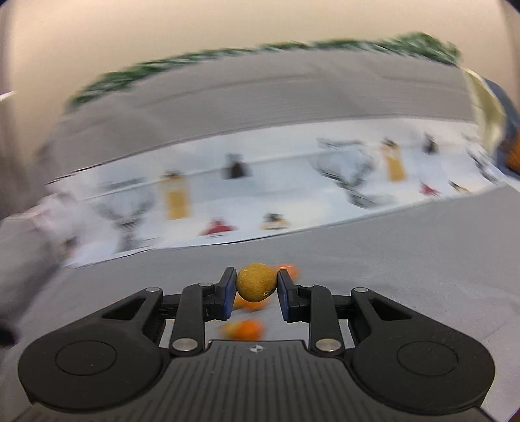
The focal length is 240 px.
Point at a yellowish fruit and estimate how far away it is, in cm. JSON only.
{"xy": [256, 282], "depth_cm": 12.7}
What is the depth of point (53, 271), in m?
0.458
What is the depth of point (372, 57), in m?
0.568
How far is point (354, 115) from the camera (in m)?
0.601
